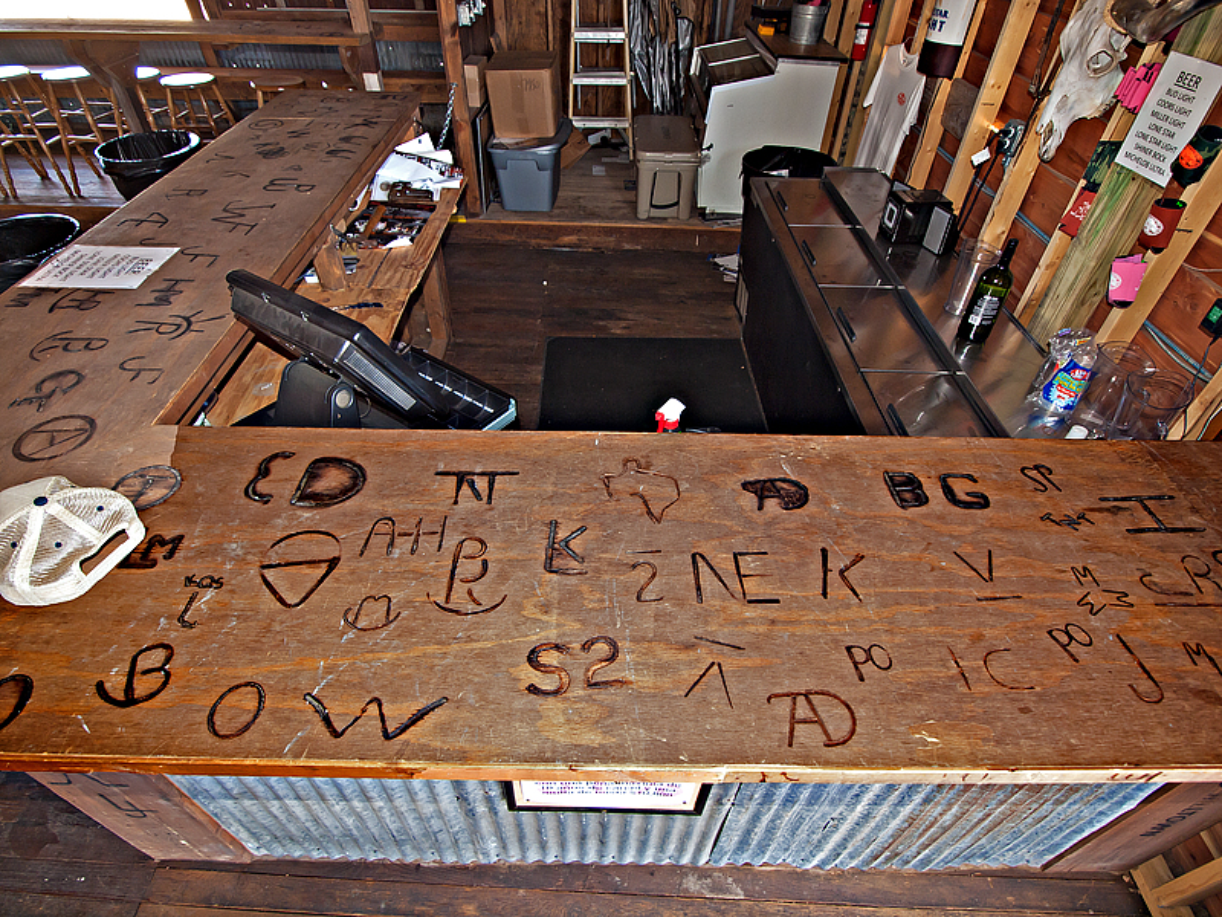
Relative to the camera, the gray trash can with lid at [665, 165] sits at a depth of 4.01 metres.
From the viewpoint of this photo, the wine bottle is 2.08 metres away.
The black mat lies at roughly 3.18 metres from the camera.
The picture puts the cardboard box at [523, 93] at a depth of 3.98 metres.
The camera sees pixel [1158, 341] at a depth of 1.83 metres.
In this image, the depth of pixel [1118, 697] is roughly 1.17 metres.
